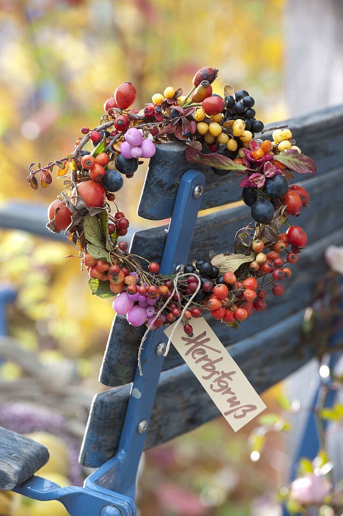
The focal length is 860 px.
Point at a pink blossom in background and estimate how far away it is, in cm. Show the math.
Pixel: (310, 489)
Edge pixels: (290, 493), (331, 486)
Span in the image = √((331 − 290)² + (493 − 486)²) = 42 px
Real span ≈ 4.7 cm
Depth = focal length × real span ÷ span in the image = 860 × 4.7 ÷ 42 = 96.2 cm
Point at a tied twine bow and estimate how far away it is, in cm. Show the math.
Pixel: (159, 313)
Edge pixels: (139, 373), (193, 273)
Span in the image = √((193 − 139)² + (373 − 273)²) = 114 px
Real span ≈ 9.0 cm
Depth = focal length × real span ÷ span in the image = 860 × 9.0 ÷ 114 = 67.9 cm
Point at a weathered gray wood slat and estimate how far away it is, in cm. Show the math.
Pixel: (189, 392)
Edge pixels: (82, 446), (301, 339)
Span in the image = √((301 − 82)² + (446 − 339)²) = 244 px
Real span ≈ 23.6 cm
Depth = focal length × real span ÷ span in the image = 860 × 23.6 ÷ 244 = 83.2 cm
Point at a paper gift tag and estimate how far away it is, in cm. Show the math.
Pixel: (217, 373)
Edge pixels: (175, 322), (251, 419)
Span in the image = √((251 − 175)² + (419 − 322)²) = 123 px
Real span ≈ 10.2 cm
Depth = focal length × real span ÷ span in the image = 860 × 10.2 ÷ 123 = 71.3 cm
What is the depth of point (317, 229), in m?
0.952
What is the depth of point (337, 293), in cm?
100.7
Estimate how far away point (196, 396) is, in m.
0.837
